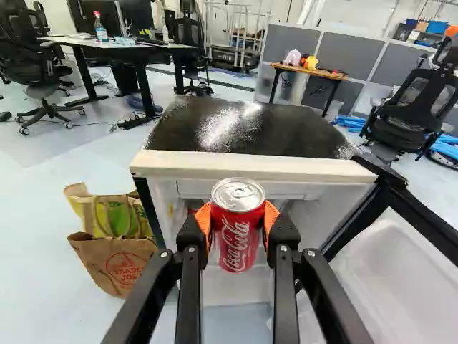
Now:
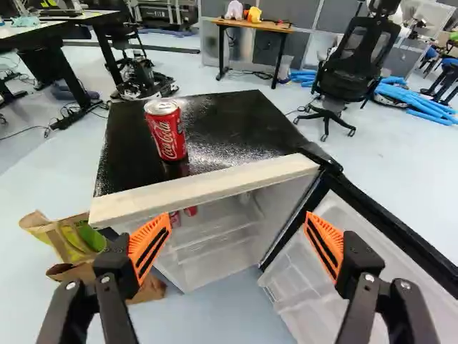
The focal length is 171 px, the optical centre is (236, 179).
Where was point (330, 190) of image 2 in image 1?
[388, 208]
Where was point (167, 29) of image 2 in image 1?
[230, 69]
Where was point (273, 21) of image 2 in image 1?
[328, 70]
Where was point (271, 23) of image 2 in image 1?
[326, 71]
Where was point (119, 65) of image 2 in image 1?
[185, 90]
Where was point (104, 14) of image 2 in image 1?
[184, 47]
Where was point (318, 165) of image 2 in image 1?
[376, 176]
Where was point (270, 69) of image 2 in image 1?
[317, 111]
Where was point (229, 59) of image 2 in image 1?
[279, 98]
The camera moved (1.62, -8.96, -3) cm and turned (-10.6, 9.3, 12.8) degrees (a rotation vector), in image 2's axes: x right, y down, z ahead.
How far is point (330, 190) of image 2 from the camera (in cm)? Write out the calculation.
Same point in image 1: (388, 208)
Lens distortion: small
With the camera's turn undone = (388, 208) rotated by (10.6, -9.3, -12.8) degrees = (344, 147)
Parallax in y = 147 - 190 = -43 px
Pixels from centre = 147 - 179 = -32 px
Depth = (focal length * move down - pixels from centre * move ahead) / parallax = (171 * (-8.96) - (-32) * (-3)) / (-43) = (-1532.16 - 96) / (-43) = -1628.16 / (-43) = 37.9 cm
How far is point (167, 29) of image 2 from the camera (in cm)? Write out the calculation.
Same point in image 1: (230, 69)
Lens distortion: small
With the camera's turn undone = (230, 69) rotated by (10.6, -9.3, -12.8) degrees = (165, 21)
Parallax in y = 21 - 29 = -8 px, too small to triangulate
Estimated depth ~ 429.2 cm
